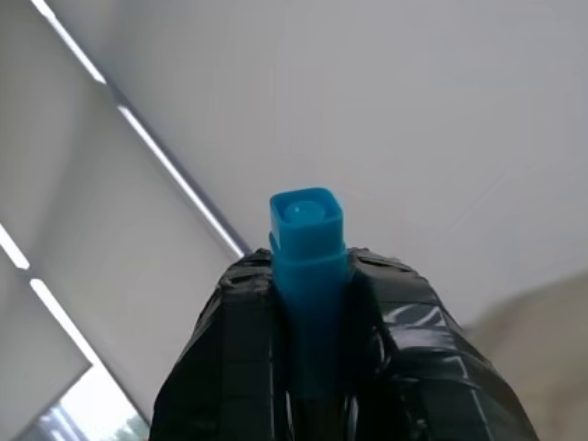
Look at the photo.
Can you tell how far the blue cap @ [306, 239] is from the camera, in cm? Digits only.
7.8
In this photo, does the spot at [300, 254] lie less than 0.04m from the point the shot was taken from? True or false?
false
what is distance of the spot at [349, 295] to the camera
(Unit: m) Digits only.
0.083
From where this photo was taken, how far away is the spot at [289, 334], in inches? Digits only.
3.3
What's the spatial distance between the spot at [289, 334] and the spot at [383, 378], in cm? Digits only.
2.2
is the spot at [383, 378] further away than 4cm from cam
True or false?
true
